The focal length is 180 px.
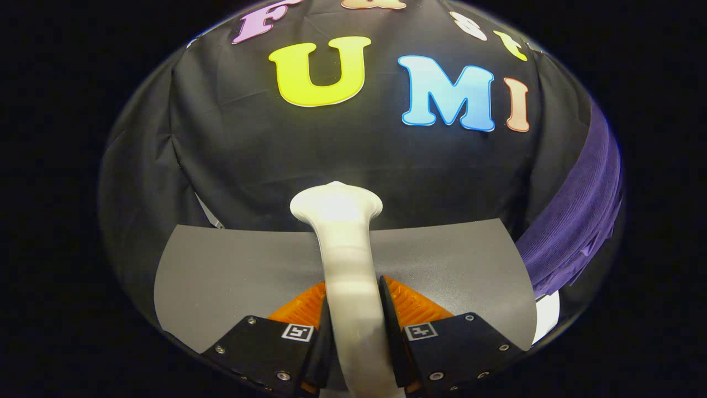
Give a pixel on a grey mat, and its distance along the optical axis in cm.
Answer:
(232, 276), 15.4 cm

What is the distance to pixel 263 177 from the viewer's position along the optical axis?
2.005 ft

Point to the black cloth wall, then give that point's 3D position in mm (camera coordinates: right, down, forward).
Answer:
(276,149), at (-283, -226, 556)

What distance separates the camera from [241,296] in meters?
0.14

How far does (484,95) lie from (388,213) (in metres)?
0.70

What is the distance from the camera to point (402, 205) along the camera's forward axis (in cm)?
76.4

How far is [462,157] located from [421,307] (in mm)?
688

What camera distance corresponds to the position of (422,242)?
0.19 metres

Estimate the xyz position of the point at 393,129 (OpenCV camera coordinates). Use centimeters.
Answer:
(11.9, -29.5, 55.0)

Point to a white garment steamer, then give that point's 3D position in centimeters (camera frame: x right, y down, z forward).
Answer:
(345, 249), at (-0.9, 3.7, 13.4)

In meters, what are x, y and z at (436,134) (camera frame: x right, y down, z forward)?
(0.276, -0.291, 0.547)

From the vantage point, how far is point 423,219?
2.694 ft

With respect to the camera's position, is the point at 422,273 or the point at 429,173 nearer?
the point at 422,273

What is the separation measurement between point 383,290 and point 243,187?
69.4 centimetres

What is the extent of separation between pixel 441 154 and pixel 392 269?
0.59 metres

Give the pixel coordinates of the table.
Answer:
(547,315)

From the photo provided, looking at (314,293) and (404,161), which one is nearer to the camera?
(314,293)

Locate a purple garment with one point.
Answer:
(574, 221)

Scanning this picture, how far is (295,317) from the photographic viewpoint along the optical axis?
0.08 meters

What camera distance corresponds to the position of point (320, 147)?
0.58 metres

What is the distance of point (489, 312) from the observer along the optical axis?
113 millimetres

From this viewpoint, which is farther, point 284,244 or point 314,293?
point 284,244
